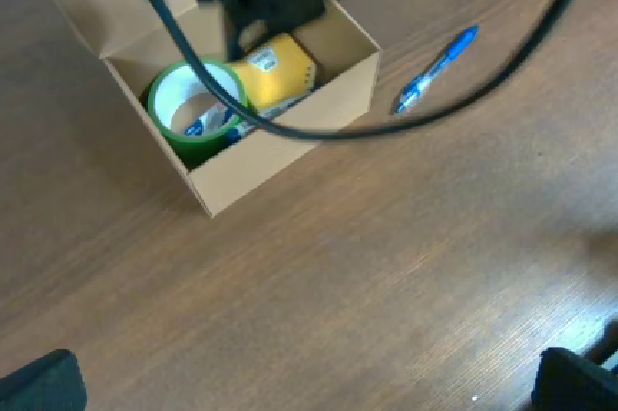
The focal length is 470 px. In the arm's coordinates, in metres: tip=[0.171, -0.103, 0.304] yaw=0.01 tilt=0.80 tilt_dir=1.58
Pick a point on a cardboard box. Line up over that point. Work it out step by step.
Cardboard box: at (115, 20)
Where the gripper would land: (311, 375)
Offset right in the image ≈ -0.166 m
Offset up in the image ≈ 0.275 m
Image right, in the arm's axes = (cos(yaw), sin(yaw)) = (cos(0.01), sin(0.01)) = (1.000, 0.010)
Image up, in the arm's axes = (-sin(yaw), cos(yaw)) = (-0.010, 1.000)
Move = offset right * image right + offset up * image up = -0.166 * (1.000, 0.010) + 0.275 * (-0.010, 1.000) = (-0.169, 0.273) m
Goal = tip + move = (0.171, -0.103) + (-0.169, 0.273) = (0.002, 0.170) m
Length of the move = sqrt((-0.169)^2 + 0.273^2) = 0.321 m
Already lined up (within 0.02 m)? 0.321 >= 0.02, so no
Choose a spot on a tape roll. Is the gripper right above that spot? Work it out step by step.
Tape roll: at (178, 86)
Where the gripper would land: (311, 375)
Offset right in the image ≈ -0.133 m
Offset up in the image ≈ 0.263 m
Image right, in the arm's axes = (cos(yaw), sin(yaw)) = (cos(0.01), sin(0.01)) = (1.000, 0.010)
Image up, in the arm's axes = (-sin(yaw), cos(yaw)) = (-0.010, 1.000)
Move = offset right * image right + offset up * image up = -0.133 * (1.000, 0.010) + 0.263 * (-0.010, 1.000) = (-0.136, 0.262) m
Goal = tip + move = (0.171, -0.103) + (-0.136, 0.262) = (0.035, 0.159) m
Length of the move = sqrt((-0.136)^2 + 0.262^2) = 0.295 m
Lined up (within 0.02 m)? 0.295 >= 0.02, so no
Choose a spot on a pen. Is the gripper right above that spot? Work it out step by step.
Pen: at (420, 83)
Where the gripper would land: (311, 375)
Offset right in the image ≈ 0.109 m
Offset up in the image ≈ 0.285 m
Image right, in the arm's axes = (cos(yaw), sin(yaw)) = (cos(0.01), sin(0.01)) = (1.000, 0.010)
Image up, in the arm's axes = (-sin(yaw), cos(yaw)) = (-0.010, 1.000)
Move = offset right * image right + offset up * image up = 0.109 * (1.000, 0.010) + 0.285 * (-0.010, 1.000) = (0.106, 0.286) m
Goal = tip + move = (0.171, -0.103) + (0.106, 0.286) = (0.277, 0.183) m
Length of the move = sqrt(0.106^2 + 0.286^2) = 0.305 m
Lined up (within 0.02 m)? 0.305 >= 0.02, so no
